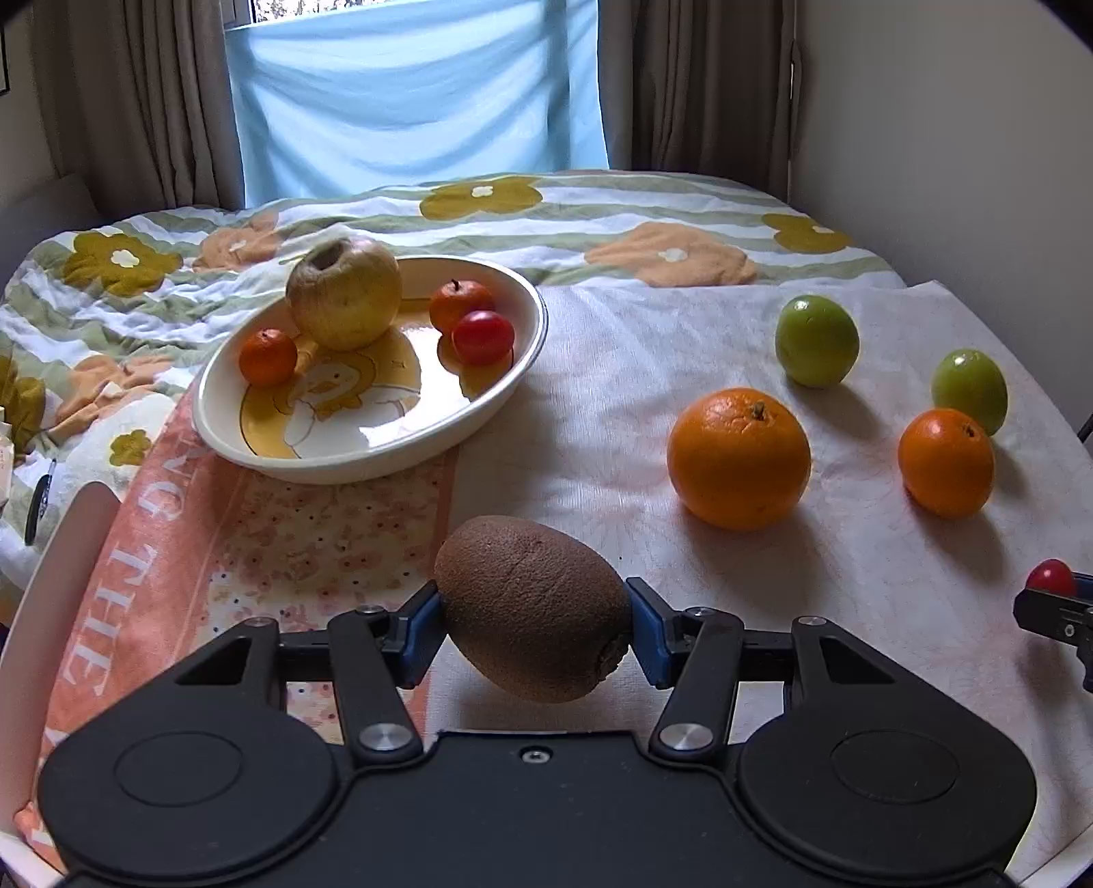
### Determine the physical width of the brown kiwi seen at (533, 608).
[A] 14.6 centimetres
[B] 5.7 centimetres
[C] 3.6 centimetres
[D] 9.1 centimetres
[B] 5.7 centimetres

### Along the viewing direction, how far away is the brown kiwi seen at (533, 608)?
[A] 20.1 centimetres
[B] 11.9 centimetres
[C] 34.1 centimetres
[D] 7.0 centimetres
[B] 11.9 centimetres

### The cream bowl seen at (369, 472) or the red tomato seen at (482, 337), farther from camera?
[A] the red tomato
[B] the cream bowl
[A] the red tomato

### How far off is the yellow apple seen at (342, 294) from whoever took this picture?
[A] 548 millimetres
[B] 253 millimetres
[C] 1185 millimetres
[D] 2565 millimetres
[B] 253 millimetres

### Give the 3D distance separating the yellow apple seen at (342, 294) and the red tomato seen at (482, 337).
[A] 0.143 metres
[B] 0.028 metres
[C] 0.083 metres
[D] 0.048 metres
[C] 0.083 metres

